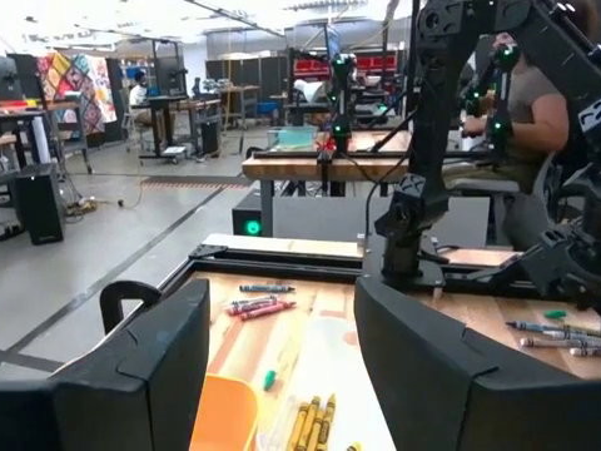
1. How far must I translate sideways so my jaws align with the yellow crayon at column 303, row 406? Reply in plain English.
Should be 1.8 in to the right.
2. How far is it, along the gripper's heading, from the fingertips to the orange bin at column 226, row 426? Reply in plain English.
Looks like 7.7 in.
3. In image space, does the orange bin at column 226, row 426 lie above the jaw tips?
No.
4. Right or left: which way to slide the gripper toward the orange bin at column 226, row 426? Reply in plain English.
Left, as far as I can tell.
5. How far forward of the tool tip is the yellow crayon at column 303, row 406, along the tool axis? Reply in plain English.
Roughly 9.4 in.
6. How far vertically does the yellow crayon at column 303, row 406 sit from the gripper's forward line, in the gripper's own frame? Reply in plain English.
Target offset 10.4 in down.
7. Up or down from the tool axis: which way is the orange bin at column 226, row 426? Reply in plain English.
It's down.
